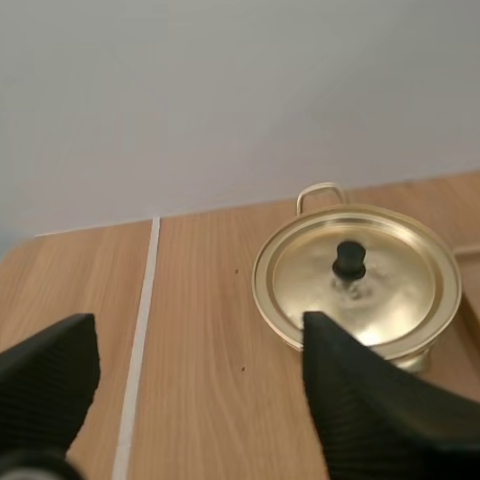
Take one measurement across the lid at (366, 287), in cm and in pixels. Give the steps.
Physical size ~ 16.6 cm
Opposite edges: (266, 243), (447, 324)
Size in the image = sqrt((447 - 266)**2 + (324 - 243)**2) = 198 px
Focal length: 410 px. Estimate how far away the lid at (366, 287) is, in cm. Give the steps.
Distance = focal length * physical size / size in the image = 410 * 16.6 / 198 = 34.4 cm
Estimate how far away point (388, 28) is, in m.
0.400
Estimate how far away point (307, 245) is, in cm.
38.1
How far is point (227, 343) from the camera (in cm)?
39.8
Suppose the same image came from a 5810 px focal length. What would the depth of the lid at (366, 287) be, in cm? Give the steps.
Distance = focal length * physical size / size in the image = 5810 * 16.6 / 198 = 487.1 cm
